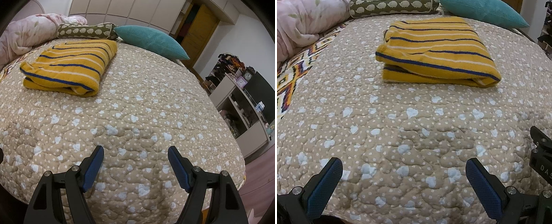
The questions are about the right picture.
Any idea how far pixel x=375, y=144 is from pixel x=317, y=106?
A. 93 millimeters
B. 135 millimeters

B

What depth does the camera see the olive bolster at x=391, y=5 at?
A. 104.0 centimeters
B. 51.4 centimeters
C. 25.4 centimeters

B

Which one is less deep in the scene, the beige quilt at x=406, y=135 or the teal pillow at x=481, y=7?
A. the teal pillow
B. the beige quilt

B

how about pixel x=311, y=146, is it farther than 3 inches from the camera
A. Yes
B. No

A

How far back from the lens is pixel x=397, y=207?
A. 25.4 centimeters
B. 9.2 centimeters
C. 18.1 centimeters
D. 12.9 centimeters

D

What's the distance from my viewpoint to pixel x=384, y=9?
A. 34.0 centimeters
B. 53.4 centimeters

B

